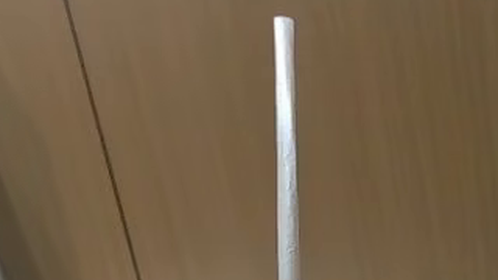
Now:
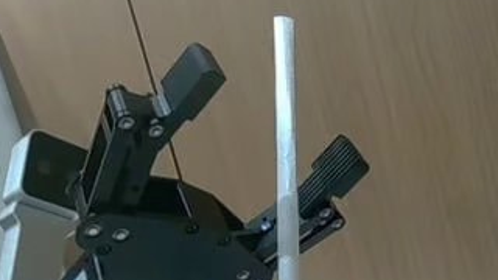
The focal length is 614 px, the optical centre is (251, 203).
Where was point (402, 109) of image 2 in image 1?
[314, 72]
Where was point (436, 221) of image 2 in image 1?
[342, 187]
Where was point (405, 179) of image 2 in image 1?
[315, 143]
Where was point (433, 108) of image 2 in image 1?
[344, 72]
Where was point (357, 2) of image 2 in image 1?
out of view
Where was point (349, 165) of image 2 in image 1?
moved
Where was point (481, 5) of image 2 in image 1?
out of view
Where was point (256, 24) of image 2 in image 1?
out of view
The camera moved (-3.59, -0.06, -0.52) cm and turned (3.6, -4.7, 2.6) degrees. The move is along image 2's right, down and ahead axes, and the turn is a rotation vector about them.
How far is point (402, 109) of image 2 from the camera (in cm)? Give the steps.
Match in image 1: (314, 72)
Lens distortion: small
Corrected for the turn = (314, 72) rotated by (-3.6, 4.7, -2.6) degrees = (359, 107)
Parallax in x = 359 - 402 = -43 px
Pixels from centre = 359 - 251 = 108 px
Depth = (focal length × move right - pixels from centre × move ahead) / parallax = (614 × (-3.59) - 108 × (-0.52)) / (-43) = (-2204.26 - (-56.16)) / (-43) = -2148.1 / (-43) = 50.0 cm
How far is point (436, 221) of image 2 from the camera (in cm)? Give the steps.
Match in image 1: (342, 187)
Lens distortion: small
Corrected for the turn = (342, 187) rotated by (-3.6, 4.7, -2.6) degrees = (394, 220)
Parallax in x = 394 - 436 = -42 px
Pixels from centre = 394 - 251 = 143 px
Depth = (focal length × move right - pixels from centre × move ahead) / parallax = (614 × (-3.59) - 143 × (-0.52)) / (-42) = (-2204.26 - (-74.36)) / (-42) = -2129.9 / (-42) = 50.7 cm
